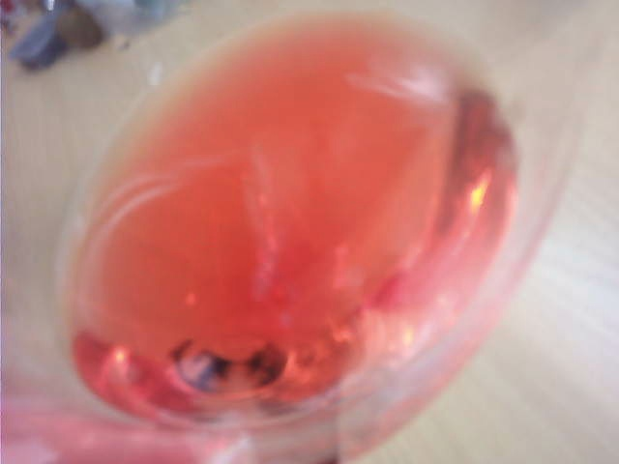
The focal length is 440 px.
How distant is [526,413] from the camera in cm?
22.2

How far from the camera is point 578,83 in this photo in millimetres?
345

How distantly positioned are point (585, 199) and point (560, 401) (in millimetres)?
133

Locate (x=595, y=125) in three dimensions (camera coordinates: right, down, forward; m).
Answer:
(0.200, -0.075, 0.316)

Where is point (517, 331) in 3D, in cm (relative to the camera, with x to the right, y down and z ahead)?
(11.3, 5.6, 24.7)

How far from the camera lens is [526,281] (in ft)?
0.86

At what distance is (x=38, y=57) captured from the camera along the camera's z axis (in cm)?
79.5

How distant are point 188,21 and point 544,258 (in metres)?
0.66

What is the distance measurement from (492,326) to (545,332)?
27 millimetres

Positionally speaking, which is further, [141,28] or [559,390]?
[141,28]

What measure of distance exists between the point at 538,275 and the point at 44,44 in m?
0.89

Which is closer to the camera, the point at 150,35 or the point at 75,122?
the point at 75,122

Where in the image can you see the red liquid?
[281, 233]

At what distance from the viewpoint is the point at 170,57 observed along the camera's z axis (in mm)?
644

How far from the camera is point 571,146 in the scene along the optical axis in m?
0.31

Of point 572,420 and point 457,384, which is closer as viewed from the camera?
point 572,420

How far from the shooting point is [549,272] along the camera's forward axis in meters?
0.26

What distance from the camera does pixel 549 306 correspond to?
25.0 centimetres
